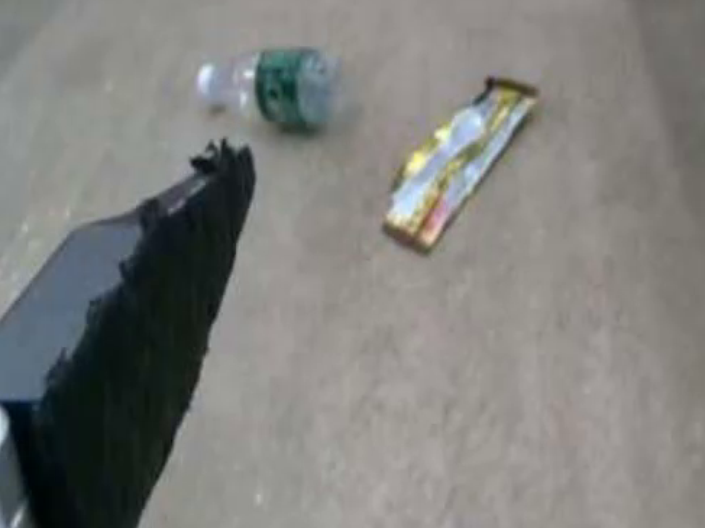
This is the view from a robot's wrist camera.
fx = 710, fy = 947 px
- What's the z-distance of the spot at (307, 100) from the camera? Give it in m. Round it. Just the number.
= 0.72
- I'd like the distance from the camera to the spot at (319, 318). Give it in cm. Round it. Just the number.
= 59
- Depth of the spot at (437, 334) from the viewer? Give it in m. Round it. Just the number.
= 0.56
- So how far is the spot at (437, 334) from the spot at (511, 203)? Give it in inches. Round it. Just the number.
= 5
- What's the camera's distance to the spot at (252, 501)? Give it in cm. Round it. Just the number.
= 50
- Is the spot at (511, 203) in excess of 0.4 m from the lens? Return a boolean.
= True
